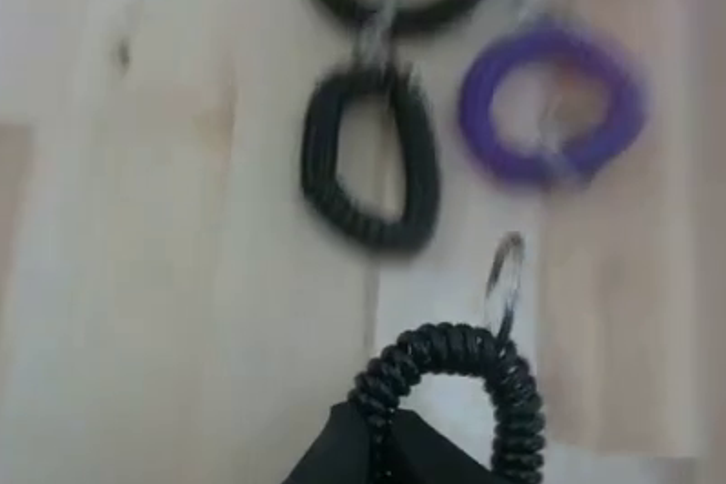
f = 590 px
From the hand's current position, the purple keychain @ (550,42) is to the right.
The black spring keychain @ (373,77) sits 104 mm from the gripper's fingertips.
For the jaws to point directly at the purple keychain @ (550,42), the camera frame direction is up.
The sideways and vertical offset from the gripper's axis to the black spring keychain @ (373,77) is 4 mm to the right and 64 mm up.
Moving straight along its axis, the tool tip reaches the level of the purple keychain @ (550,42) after 94 mm.
